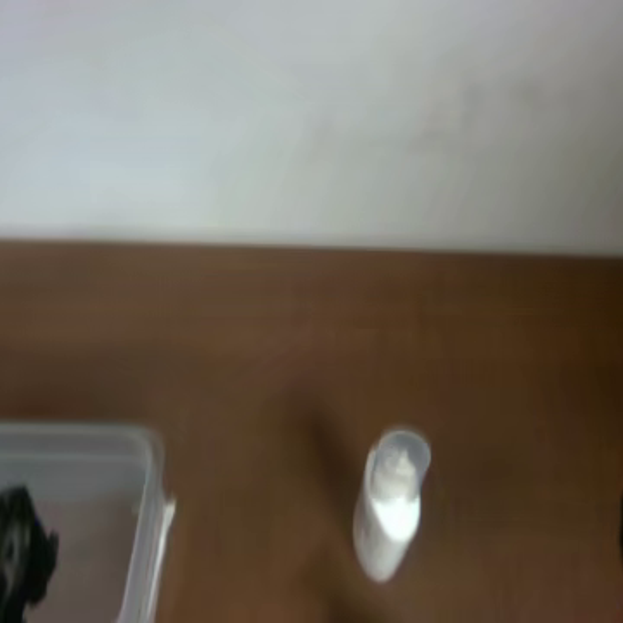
**How far must I push the gripper forward so the fingertips line up with the bottle? Measure in cm.**
18.2

**how much up/down does the arm need to go, in the tool frame, to face the bottle straight on
Measure in cm.**
down 18.0

**How far is the bottle laterally from where the fingertips are? Measure in cm.**
right 4.7

